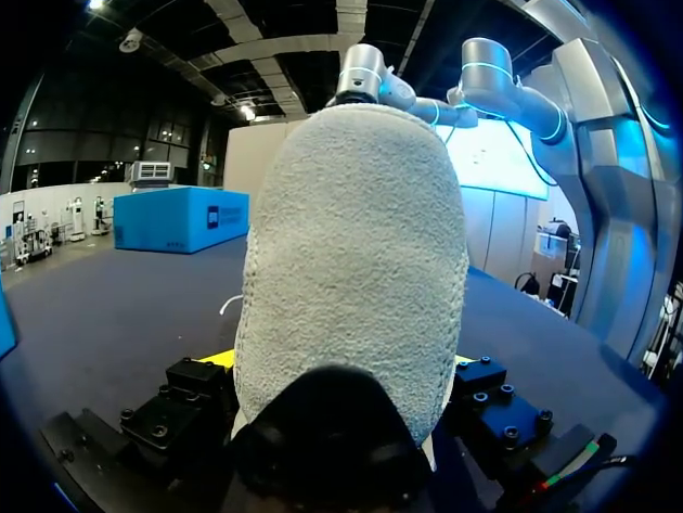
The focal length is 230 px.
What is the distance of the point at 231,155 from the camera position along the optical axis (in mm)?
2424

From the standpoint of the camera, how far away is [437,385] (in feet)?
0.157

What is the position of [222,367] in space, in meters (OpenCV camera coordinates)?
(-0.043, 0.040, 0.069)

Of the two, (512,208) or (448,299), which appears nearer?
(448,299)

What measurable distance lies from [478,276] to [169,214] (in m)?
0.664

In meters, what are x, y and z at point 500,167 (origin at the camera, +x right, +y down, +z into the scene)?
(1.321, -0.747, 1.467)

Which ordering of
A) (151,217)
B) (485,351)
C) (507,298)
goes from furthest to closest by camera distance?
(151,217)
(507,298)
(485,351)

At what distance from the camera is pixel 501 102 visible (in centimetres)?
30.8

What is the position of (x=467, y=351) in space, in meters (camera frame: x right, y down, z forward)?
(0.107, 0.079, 0.160)

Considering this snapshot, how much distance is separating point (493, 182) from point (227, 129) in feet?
21.939

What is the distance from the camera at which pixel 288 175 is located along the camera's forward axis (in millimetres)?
51

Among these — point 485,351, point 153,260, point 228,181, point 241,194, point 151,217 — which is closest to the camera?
point 485,351

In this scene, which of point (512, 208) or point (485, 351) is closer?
point (485, 351)

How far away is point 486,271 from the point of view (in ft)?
7.177

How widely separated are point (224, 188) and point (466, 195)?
9.115ft

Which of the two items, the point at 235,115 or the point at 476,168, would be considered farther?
the point at 235,115

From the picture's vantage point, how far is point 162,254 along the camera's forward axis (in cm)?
38.8

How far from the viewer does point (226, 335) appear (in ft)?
0.529

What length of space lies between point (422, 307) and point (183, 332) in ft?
0.619

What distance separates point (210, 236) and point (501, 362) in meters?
0.585

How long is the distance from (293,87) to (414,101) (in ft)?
17.467

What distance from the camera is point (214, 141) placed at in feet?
16.694

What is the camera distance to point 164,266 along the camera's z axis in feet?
1.018
